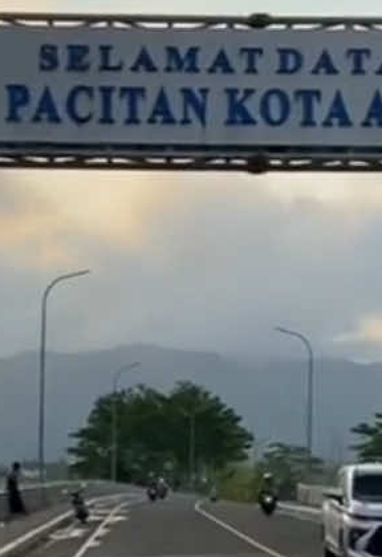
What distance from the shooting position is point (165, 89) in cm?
2711

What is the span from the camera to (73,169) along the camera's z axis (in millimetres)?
27789

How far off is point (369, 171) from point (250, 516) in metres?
36.9

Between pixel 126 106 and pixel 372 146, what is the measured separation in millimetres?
3632

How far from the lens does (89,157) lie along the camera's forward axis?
27327 millimetres

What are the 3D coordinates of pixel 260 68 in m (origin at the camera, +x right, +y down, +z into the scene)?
(1.02, -3.08, 27.12)

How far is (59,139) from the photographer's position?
27.2 metres

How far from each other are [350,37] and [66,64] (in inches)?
165

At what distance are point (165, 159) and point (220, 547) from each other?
1263cm

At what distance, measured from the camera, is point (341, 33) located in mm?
27066

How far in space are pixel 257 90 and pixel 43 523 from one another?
22366 mm

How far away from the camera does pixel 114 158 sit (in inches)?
1071

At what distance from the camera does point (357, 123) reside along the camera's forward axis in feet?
88.8

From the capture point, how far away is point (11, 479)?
50.0 meters

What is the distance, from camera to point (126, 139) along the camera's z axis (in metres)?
27.1

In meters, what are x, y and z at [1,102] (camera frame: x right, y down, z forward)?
(-2.76, -2.57, 27.20)

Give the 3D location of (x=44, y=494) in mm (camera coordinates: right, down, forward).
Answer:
(-5142, 7567, 65027)

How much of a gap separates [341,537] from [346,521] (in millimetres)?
434
